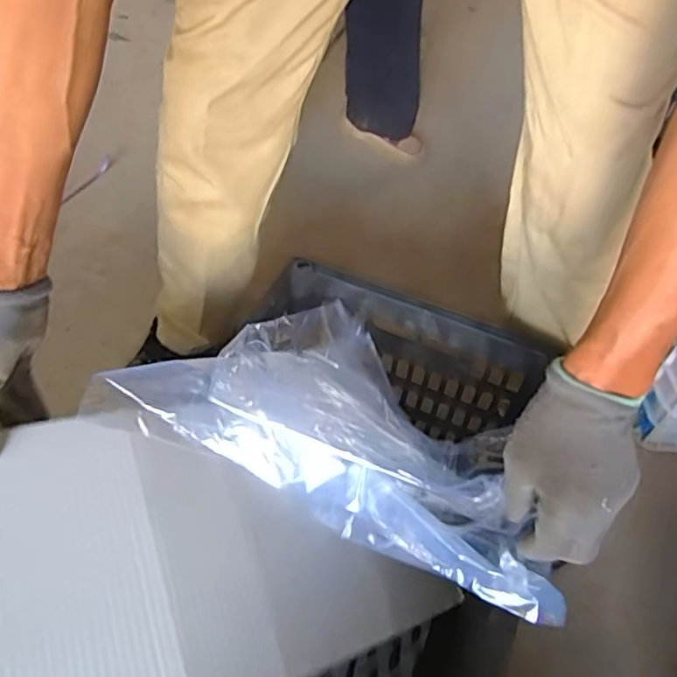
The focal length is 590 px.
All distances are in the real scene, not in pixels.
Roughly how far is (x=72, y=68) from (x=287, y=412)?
0.310 meters

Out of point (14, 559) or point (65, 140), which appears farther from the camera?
point (14, 559)

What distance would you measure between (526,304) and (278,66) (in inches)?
14.21

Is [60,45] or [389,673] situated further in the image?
[389,673]

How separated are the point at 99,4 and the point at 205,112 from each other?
176 millimetres

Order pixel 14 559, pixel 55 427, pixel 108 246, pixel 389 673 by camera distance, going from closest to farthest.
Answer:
pixel 14 559 < pixel 55 427 < pixel 389 673 < pixel 108 246

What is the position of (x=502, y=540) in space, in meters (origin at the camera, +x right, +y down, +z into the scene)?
(0.137, 0.169, 0.493)

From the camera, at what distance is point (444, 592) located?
0.665 metres

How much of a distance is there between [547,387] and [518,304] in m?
0.268

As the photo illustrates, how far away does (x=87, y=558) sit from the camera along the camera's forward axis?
0.451m

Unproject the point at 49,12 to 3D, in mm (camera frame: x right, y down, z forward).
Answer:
(-167, -188, 340)

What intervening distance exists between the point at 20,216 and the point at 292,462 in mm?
295

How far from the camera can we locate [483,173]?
1.269 metres

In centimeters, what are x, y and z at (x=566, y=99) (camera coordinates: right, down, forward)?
(18.6, -19.5, 48.1)

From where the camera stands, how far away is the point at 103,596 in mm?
441

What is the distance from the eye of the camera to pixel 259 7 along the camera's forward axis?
0.502m

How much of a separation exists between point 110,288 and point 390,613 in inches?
31.47

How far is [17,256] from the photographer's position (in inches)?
16.19

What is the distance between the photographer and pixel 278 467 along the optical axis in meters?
0.535

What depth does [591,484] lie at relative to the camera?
41.2 cm

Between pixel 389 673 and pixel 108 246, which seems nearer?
pixel 389 673

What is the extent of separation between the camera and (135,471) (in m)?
0.494

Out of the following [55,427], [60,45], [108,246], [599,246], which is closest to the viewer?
[60,45]
